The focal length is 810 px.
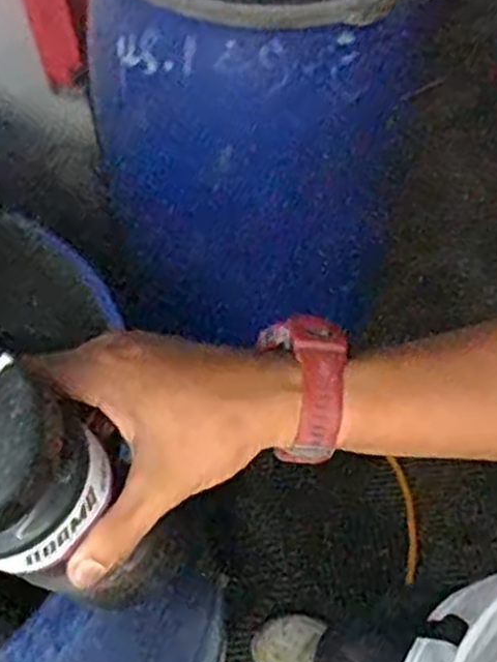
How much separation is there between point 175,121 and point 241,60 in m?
0.146

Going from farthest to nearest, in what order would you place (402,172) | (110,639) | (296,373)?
(110,639) → (402,172) → (296,373)

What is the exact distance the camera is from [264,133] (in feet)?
3.489

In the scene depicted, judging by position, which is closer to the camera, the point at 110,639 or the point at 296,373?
the point at 296,373

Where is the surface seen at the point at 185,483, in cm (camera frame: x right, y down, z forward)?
(-3.0, 7.5, 40.2)

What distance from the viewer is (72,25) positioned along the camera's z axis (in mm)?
1250

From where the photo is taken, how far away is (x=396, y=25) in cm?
96.0

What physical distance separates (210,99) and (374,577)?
35.07 inches

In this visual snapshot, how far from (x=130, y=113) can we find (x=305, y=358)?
2.530ft

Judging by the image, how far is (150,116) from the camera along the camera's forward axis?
109.7cm

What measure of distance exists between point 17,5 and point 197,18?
39.6 centimetres

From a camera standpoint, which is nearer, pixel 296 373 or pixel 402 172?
pixel 296 373

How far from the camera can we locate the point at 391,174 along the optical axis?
107.5 centimetres

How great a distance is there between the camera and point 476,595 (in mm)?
604

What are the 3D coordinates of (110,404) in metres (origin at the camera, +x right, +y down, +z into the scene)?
(-0.068, 0.037, 0.407)

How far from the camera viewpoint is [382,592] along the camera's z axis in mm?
1439

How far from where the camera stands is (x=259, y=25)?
0.957m

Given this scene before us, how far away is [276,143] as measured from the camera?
3.514 feet

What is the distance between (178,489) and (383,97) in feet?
2.469

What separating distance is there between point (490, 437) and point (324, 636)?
1133 mm

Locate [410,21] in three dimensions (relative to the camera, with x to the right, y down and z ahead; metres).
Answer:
(0.193, -0.368, 0.959)

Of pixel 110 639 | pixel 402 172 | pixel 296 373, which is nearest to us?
pixel 296 373
